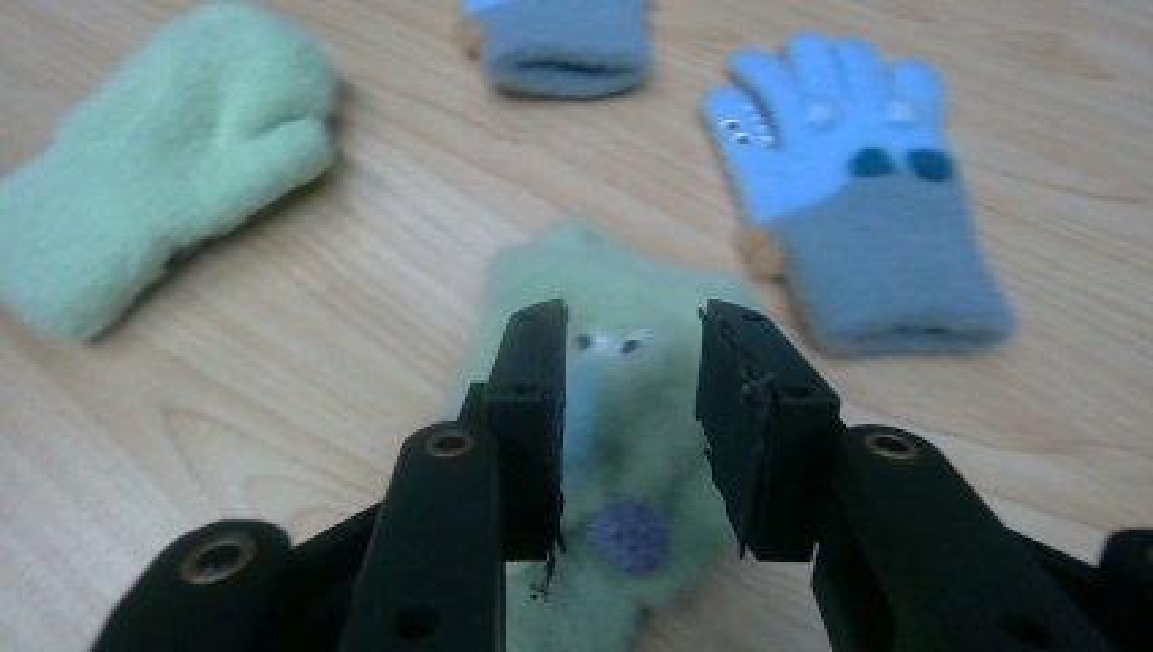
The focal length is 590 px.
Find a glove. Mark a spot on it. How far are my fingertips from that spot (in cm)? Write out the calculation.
Where the fingertips would meet: pixel (621, 370), depth ≈ 11.2 cm
Glove: pixel (828, 126), depth ≈ 19.5 cm
Ahead = object depth − fingertip depth = 19.5 − 11.2 = 8.3 cm
Right of the fingertips ≈ 7.5 cm
Down from the fingertips ≈ -7.5 cm
Straight-line distance = √(ahead² + right² + down²) = √(8.3² + 7.5² + (-7.5)²) = 13.5 cm
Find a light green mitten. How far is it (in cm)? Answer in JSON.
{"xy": [194, 139], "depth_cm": 16.9}
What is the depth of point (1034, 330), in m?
0.170
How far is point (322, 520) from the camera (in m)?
0.139
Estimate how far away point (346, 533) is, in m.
0.068
